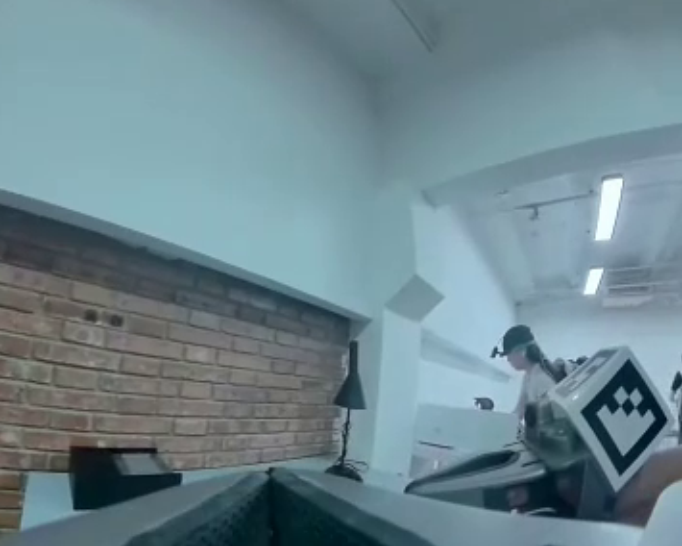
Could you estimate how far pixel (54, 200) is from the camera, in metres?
0.472 m
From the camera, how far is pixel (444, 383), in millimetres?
2455 mm
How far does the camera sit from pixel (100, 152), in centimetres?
58.1 cm
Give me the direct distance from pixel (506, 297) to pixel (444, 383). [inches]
122.0 in
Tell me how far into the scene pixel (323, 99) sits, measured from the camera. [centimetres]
149.5 cm
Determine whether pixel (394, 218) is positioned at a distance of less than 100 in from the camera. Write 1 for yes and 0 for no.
1
